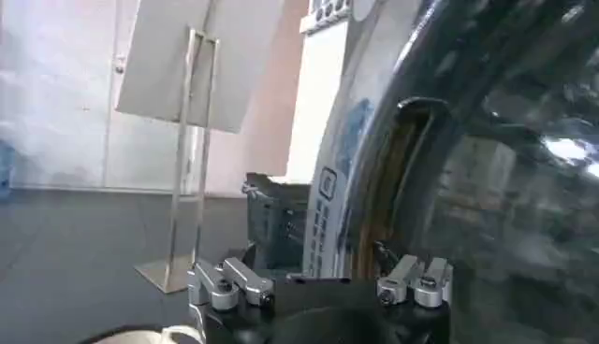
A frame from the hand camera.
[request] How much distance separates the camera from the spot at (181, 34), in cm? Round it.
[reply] approx. 117 cm
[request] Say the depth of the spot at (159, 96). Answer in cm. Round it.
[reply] approx. 120 cm
